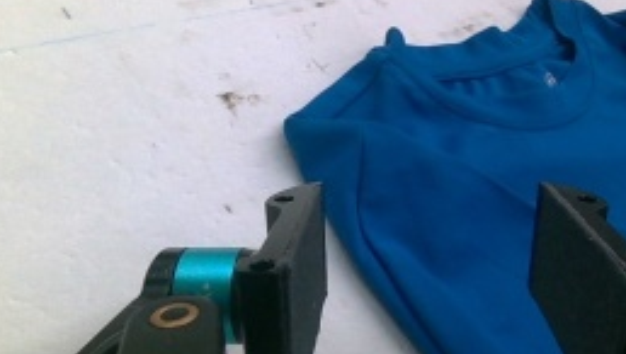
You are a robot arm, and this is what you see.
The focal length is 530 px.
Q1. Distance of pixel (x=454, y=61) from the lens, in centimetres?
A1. Around 22.4 centimetres.

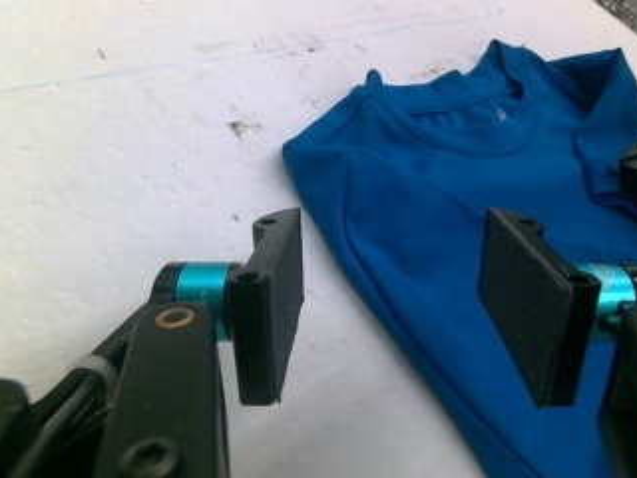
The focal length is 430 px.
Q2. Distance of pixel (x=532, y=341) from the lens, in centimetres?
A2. Around 8.2 centimetres.

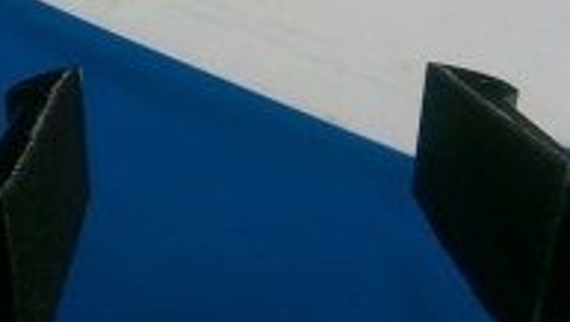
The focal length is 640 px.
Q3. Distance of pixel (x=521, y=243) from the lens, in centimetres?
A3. Around 8.9 centimetres.

